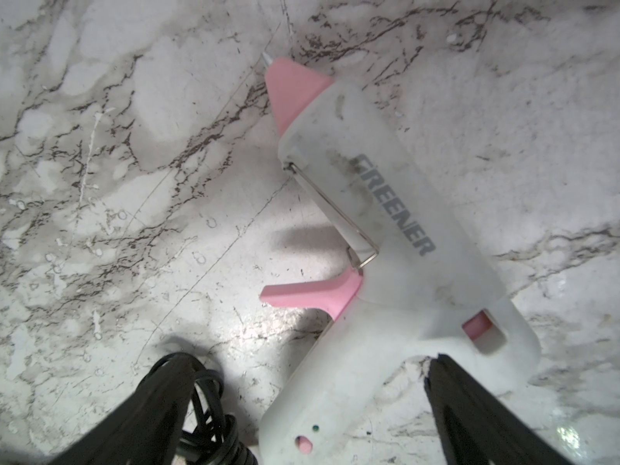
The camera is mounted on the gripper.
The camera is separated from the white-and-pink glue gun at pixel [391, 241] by 99 mm.
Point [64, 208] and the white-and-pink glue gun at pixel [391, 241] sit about 186 mm from each other.
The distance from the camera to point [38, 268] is 166 mm.
